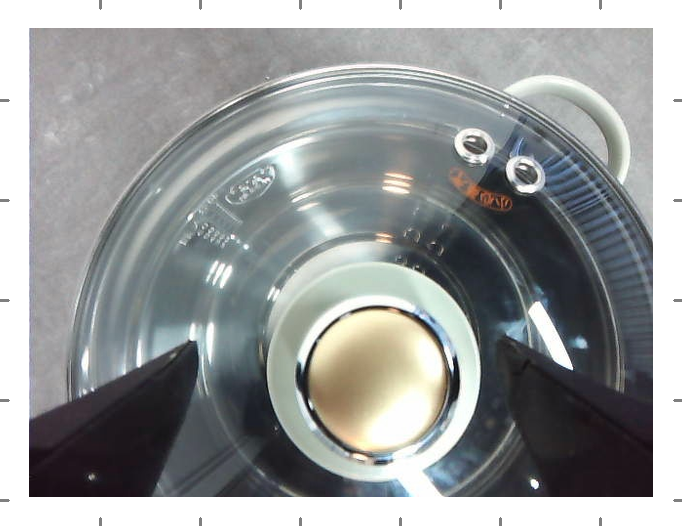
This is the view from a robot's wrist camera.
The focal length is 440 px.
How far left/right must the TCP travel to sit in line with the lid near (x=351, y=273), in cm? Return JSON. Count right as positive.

{"right_cm": 0.1}

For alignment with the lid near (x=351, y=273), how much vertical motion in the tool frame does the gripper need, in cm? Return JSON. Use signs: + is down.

{"down_cm": -2.1}

